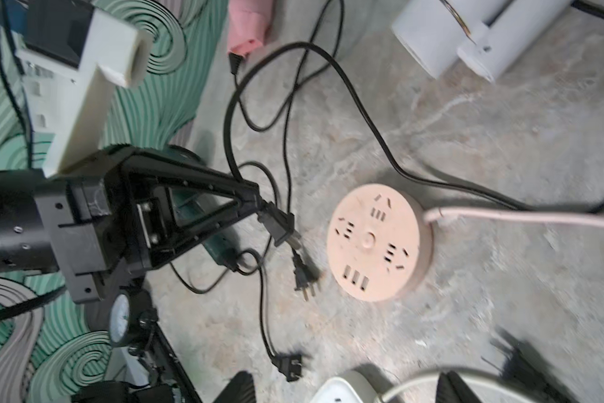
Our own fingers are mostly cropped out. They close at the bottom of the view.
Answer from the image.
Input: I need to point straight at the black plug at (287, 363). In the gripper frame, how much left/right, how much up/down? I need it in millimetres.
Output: 64 millimetres to the left, then 228 millimetres down
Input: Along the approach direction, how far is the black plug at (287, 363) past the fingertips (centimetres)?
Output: about 19.6 centimetres
